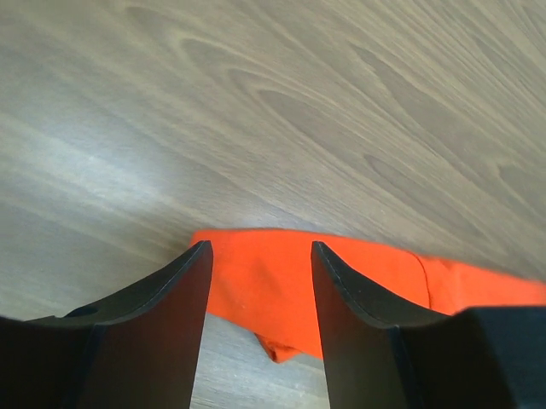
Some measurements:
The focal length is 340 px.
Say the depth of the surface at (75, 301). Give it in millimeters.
I'd estimate 185 millimeters.

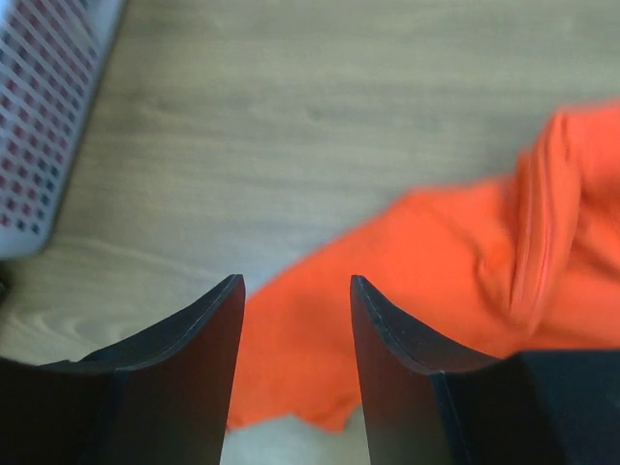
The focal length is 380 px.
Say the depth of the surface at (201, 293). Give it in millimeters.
I'd estimate 245 millimeters.

